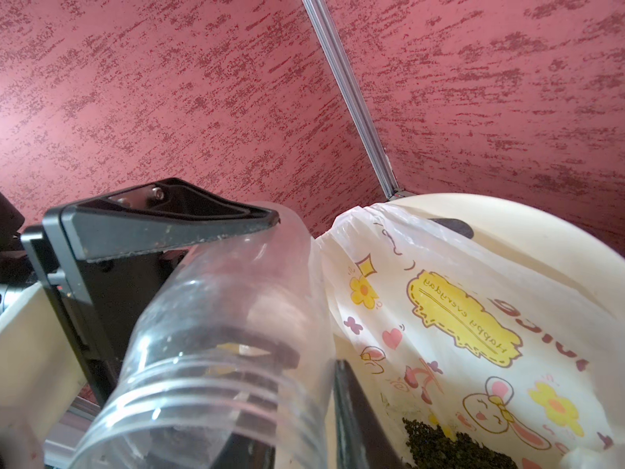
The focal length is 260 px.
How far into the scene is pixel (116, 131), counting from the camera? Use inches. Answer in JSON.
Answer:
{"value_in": 20.2}
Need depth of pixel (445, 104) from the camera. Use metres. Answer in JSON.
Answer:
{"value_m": 0.493}
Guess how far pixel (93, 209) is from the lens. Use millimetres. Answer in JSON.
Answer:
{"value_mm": 99}
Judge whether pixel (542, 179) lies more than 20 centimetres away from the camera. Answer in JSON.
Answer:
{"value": true}
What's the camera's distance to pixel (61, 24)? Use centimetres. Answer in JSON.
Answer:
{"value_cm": 43.2}
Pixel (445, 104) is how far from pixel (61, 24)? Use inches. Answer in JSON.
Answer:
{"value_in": 27.3}
